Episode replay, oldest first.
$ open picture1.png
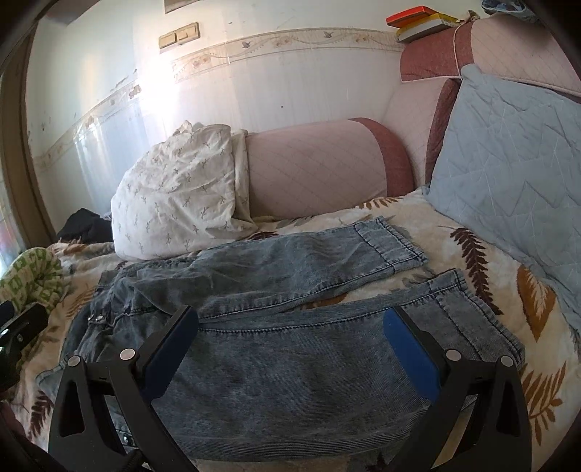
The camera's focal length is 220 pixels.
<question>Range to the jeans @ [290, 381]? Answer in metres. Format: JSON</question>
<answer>{"result_m": 0.183}</answer>
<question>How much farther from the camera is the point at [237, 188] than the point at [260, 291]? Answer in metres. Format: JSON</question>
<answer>{"result_m": 0.169}</answer>
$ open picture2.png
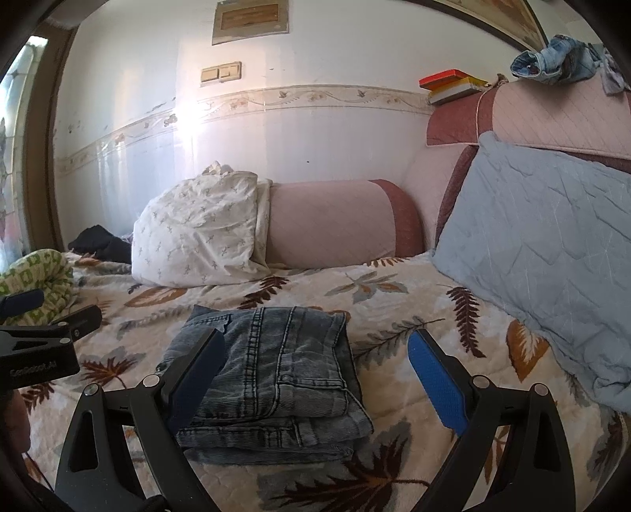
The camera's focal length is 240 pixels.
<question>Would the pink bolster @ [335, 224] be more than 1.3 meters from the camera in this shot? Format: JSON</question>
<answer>{"result": false}</answer>
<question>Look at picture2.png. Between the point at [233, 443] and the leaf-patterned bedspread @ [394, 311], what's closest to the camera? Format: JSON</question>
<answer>{"result": "point at [233, 443]"}</answer>
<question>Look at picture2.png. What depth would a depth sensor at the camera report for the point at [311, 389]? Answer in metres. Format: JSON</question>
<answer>{"result_m": 0.196}</answer>
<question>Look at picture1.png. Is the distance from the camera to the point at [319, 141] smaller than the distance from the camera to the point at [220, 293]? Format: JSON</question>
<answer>{"result": false}</answer>
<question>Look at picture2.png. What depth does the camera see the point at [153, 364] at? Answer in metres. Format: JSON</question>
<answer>{"result_m": 0.278}</answer>
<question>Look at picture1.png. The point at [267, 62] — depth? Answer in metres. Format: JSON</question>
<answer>{"result_m": 0.583}</answer>
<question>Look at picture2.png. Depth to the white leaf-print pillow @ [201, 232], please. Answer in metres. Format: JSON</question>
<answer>{"result_m": 0.510}</answer>
